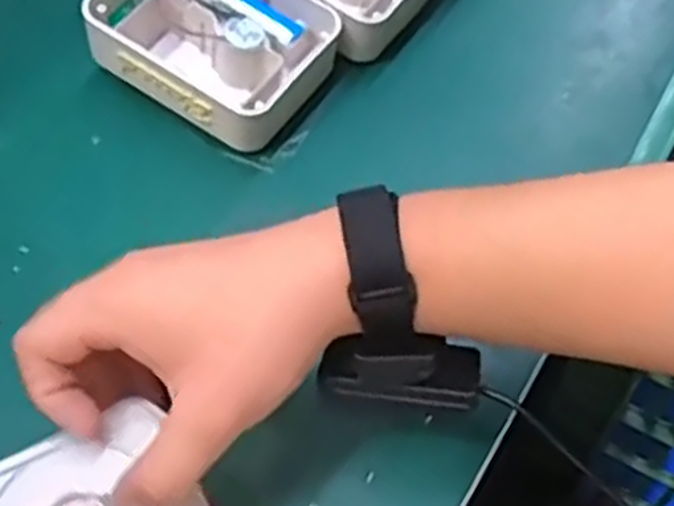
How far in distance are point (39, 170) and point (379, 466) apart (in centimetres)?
26.3

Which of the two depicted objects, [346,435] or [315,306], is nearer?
[315,306]

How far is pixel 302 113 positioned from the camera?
22.59 inches

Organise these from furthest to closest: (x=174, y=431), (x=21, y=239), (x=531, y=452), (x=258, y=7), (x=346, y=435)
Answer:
(x=531, y=452) → (x=258, y=7) → (x=21, y=239) → (x=346, y=435) → (x=174, y=431)

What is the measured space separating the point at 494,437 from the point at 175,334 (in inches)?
6.97

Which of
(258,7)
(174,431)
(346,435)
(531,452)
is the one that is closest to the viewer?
(174,431)

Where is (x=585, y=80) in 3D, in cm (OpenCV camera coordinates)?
(15.8, -10.9, 58.0)

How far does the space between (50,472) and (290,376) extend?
0.116 m

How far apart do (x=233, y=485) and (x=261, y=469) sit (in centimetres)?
1.5

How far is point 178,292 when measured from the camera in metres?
0.386

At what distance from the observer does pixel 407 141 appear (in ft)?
1.836

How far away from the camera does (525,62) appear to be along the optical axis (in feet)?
1.892

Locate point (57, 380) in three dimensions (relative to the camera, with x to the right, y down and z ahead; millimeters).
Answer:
(-117, 54, 394)

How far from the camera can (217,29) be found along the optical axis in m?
0.552

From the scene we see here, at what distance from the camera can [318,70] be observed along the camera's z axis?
0.578 m

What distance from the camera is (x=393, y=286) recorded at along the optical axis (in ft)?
1.199

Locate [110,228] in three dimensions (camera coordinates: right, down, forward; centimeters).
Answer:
(-12.7, -1.4, 53.0)

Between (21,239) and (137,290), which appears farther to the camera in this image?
(21,239)

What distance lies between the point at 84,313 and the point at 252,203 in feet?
0.564

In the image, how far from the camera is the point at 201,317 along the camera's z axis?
383mm

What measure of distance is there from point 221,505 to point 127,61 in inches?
10.28

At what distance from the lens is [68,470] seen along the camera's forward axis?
0.406 meters

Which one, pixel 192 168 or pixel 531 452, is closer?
pixel 192 168
